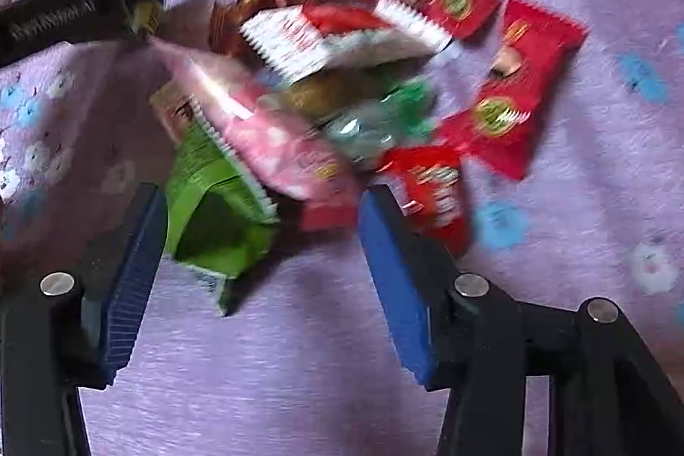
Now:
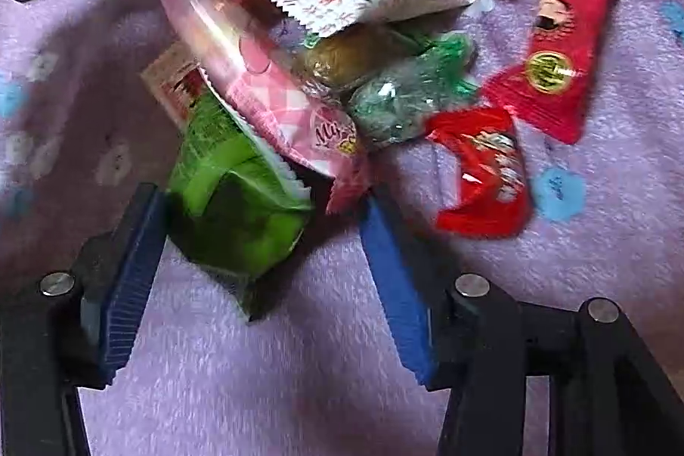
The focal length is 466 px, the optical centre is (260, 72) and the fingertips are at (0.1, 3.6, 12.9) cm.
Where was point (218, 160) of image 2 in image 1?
[204, 178]
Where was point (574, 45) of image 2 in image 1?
[524, 93]
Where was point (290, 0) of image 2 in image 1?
[272, 46]
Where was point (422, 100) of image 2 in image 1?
[382, 138]
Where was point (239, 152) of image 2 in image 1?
[221, 173]
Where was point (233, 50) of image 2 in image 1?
[225, 99]
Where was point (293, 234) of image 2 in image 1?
[264, 244]
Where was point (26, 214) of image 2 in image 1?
[37, 215]
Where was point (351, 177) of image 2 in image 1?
[331, 197]
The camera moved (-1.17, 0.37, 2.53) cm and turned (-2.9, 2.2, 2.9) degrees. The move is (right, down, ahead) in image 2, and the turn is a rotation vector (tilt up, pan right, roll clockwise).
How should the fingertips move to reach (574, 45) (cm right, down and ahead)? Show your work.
Same point in image 1: (524, 93)
Lens distortion: too large to triangulate
Depth by eye ≈ 11.7 cm
Right of the camera ≈ 9.5 cm
Down from the camera ≈ -0.8 cm
From the fingertips = (right, down, depth) − fingertips = (9.5, -0.8, 11.7) − (0.1, 3.6, 12.9) = (9.4, -4.4, -1.2) cm
Would closing now pinch that exact spot? no
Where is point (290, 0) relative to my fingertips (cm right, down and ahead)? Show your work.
Same point in image 1: (272, 46)
Lens distortion: small
Without the rotation = (272, 46) rotated by (2.9, -2.2, -2.9) degrees = (252, 22)
Parallax in x = 252 − 290 = -38 px
Pixels from centre = 252 − 260 = -8 px
Depth = (focal length × move right − pixels from centre × move ahead) ÷ parallax = (466 × (-1.17) − (-8) × 2.53) ÷ (-38) = (-545.22 − (-20.24)) ÷ (-38) = -524.98 ÷ (-38) = 13.8 cm
Right of the camera = (x − centre x) × depth ÷ focal length = (290 − 260) × 13.8 ÷ 466 = 0.9 cm
Down from the camera = (y − centre y) × depth ÷ focal length = (0 − 72) × 13.8 ÷ 466 = -2.1 cm
From the fingertips = (right, down, depth) − fingertips = (0.9, -2.1, 13.8) − (0.1, 3.6, 12.9) = (0.8, -5.7, 0.9) cm
Would closing now pinch that exact spot? no
